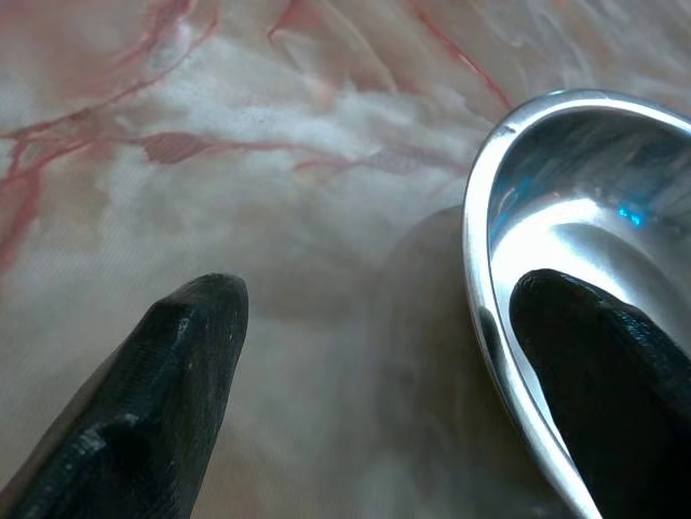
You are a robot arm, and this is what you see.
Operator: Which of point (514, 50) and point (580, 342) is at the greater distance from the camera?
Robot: Point (514, 50)
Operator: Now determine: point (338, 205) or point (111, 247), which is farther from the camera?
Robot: Point (338, 205)
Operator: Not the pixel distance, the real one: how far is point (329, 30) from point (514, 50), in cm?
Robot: 11.0 cm
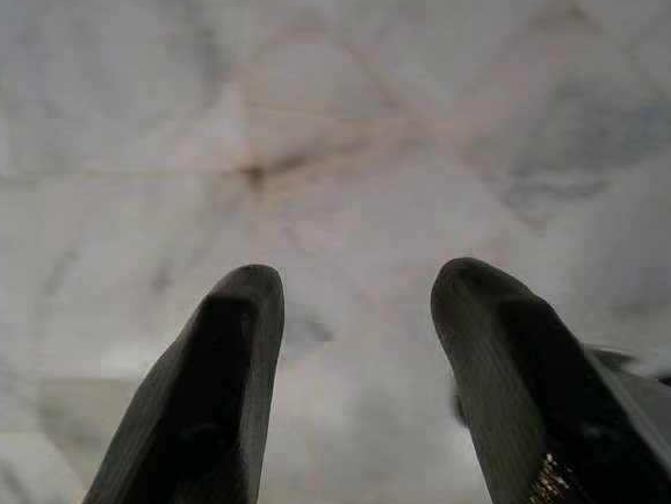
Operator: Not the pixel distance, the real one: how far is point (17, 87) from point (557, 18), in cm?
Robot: 94.7 cm
